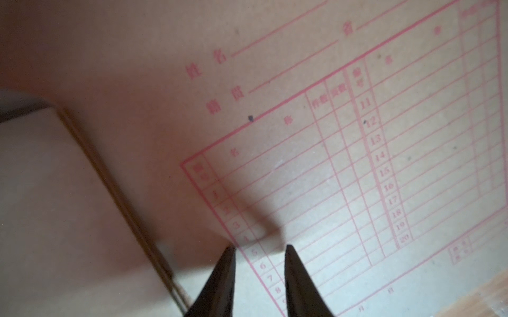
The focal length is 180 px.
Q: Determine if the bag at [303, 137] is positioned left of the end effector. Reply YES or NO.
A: NO.
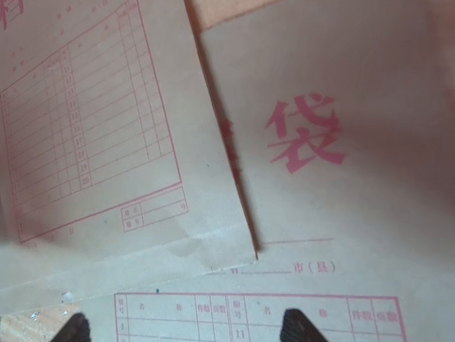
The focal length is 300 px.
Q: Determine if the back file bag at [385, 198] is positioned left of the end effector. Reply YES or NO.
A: NO.
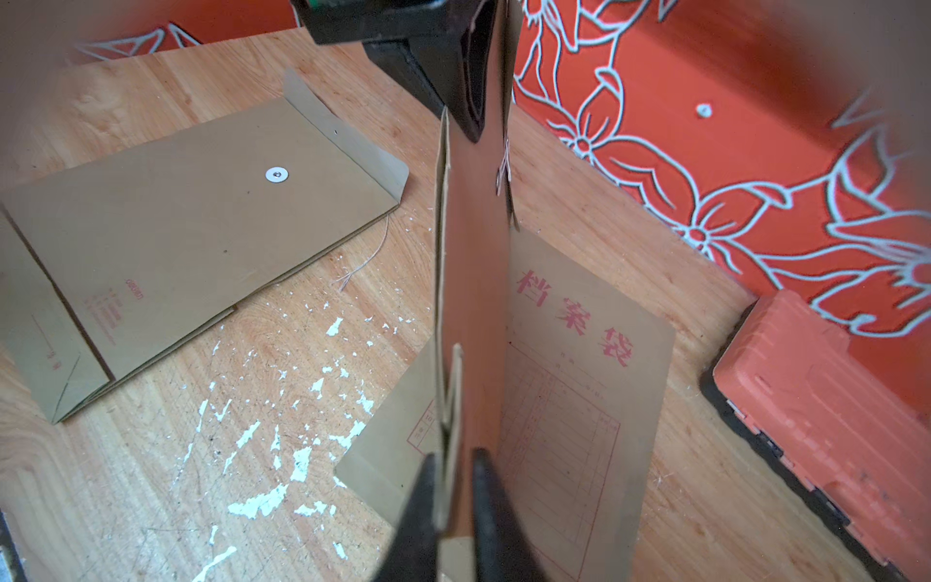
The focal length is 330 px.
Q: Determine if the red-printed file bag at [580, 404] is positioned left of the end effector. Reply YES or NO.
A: NO.
